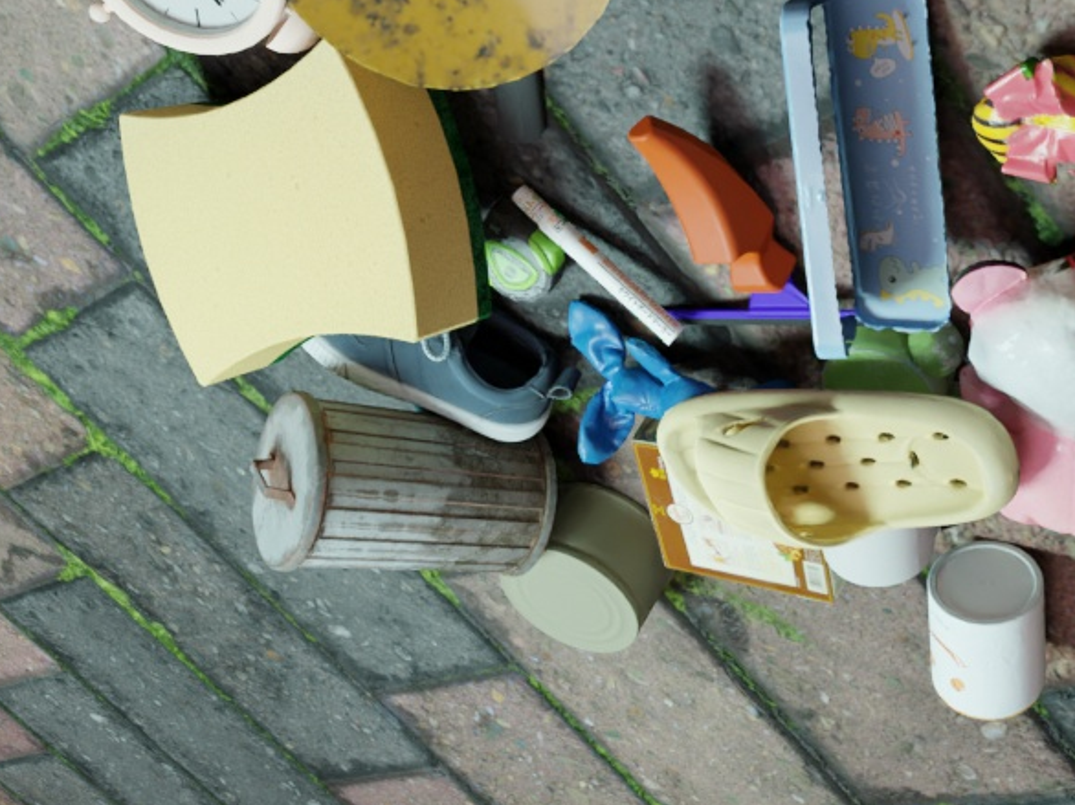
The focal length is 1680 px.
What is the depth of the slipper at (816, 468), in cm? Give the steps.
Opposite edges: (665, 468), (1019, 468)
Physical size across the view ~ 22.2 cm
Size in the image = 1019 - 665 = 354 px
Distance = focal length * physical size / size in the image = 1680 * 22.2 / 354 = 105.4 cm
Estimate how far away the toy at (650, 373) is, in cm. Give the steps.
Opposite edges: (591, 302), (591, 466)
Physical size across the view ~ 11.4 cm
Size in the image = 466 - 302 = 164 px
Distance = focal length * physical size / size in the image = 1680 * 11.4 / 164 = 116.8 cm
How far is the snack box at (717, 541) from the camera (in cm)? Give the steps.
Opposite edges: (635, 463), (834, 597)
Physical size across the view ~ 17.8 cm
Size in the image = sqrt((834 - 635)**2 + (597 - 463)**2) = 240 px
Distance = focal length * physical size / size in the image = 1680 * 17.8 / 240 = 124.6 cm
